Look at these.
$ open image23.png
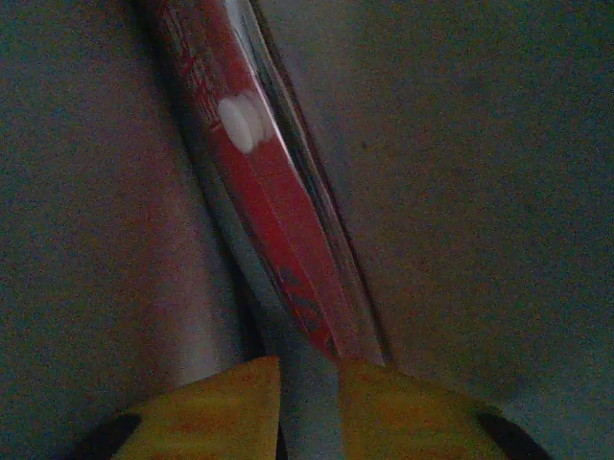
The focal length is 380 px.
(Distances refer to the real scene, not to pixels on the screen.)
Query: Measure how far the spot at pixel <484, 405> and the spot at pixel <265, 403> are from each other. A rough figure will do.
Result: 4 cm
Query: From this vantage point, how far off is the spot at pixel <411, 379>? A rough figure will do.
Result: 8 cm
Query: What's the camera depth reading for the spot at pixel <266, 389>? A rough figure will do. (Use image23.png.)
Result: 7 cm
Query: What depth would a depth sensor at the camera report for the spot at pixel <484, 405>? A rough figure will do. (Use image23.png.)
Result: 7 cm
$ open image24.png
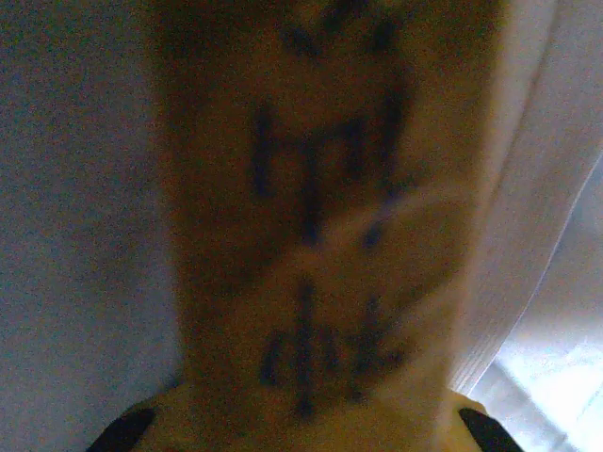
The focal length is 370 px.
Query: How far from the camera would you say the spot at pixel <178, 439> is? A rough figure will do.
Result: 6 cm
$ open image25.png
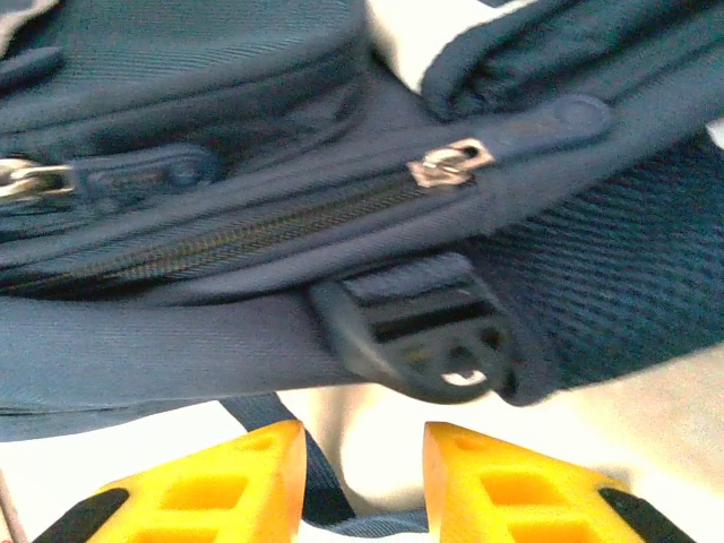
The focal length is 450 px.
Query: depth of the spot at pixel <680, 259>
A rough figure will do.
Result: 9 cm
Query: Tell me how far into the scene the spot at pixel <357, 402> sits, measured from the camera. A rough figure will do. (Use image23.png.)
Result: 7 cm
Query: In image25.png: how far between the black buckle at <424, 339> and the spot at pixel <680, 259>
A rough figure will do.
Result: 6 cm
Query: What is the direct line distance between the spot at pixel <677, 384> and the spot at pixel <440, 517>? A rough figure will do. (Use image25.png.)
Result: 12 cm
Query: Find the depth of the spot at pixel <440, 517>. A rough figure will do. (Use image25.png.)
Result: 8 cm
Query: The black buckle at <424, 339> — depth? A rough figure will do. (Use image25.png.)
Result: 8 cm
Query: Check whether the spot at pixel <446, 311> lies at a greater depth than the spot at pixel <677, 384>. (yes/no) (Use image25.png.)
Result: No
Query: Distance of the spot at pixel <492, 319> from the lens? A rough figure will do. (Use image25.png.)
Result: 8 cm
